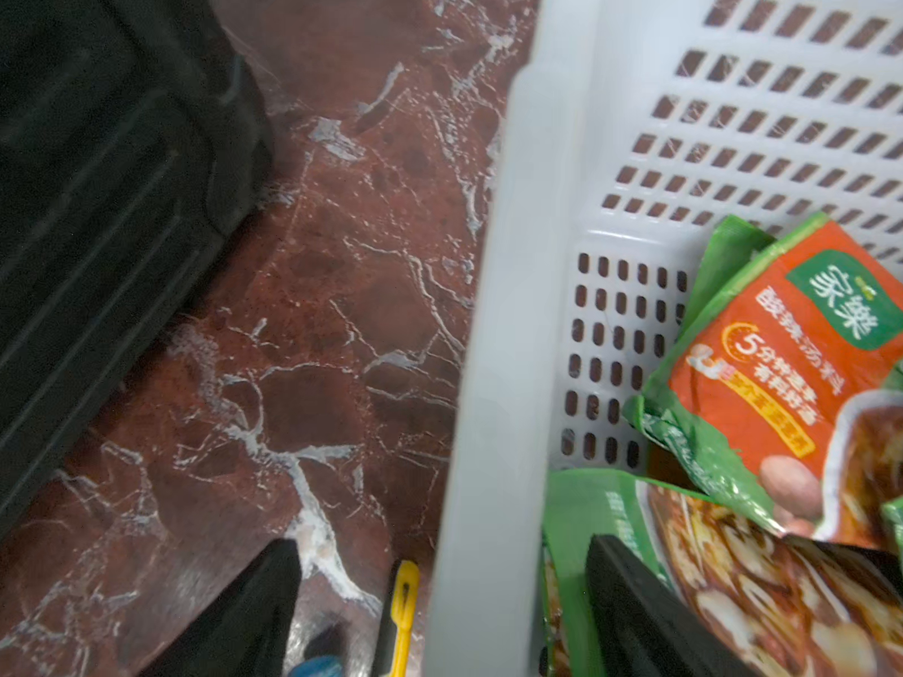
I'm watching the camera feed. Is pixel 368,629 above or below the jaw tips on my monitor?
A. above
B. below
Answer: B. below
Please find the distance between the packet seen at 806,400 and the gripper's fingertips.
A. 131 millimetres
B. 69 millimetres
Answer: A. 131 millimetres
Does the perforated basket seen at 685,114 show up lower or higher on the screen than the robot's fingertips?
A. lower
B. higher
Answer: B. higher
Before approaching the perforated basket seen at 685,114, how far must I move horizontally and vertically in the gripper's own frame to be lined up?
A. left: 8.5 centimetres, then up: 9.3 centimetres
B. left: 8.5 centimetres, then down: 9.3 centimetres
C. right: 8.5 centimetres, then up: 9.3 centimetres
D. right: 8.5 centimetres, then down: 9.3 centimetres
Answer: C. right: 8.5 centimetres, then up: 9.3 centimetres
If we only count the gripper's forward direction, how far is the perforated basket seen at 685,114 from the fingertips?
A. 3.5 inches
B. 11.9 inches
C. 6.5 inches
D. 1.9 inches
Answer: A. 3.5 inches
